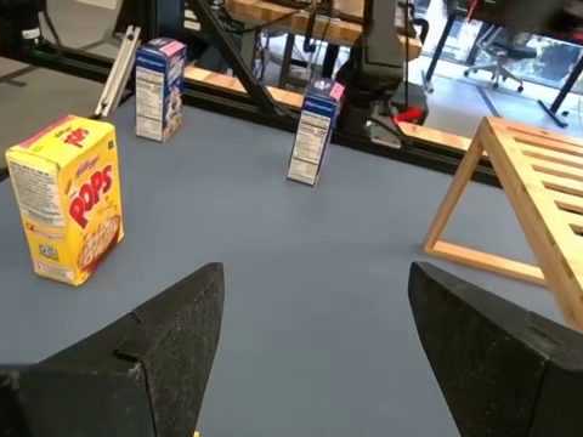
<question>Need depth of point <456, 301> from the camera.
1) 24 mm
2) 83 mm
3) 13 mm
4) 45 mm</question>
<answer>2)</answer>
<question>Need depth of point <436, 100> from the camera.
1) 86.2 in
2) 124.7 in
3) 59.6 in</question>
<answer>2)</answer>
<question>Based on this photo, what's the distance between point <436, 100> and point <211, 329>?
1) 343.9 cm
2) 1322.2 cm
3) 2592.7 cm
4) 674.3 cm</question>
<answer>1)</answer>
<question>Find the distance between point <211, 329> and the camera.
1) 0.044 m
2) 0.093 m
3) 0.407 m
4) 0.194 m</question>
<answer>2)</answer>
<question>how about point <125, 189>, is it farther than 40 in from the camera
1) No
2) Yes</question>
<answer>1)</answer>
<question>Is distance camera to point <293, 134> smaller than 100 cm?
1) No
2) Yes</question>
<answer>2)</answer>
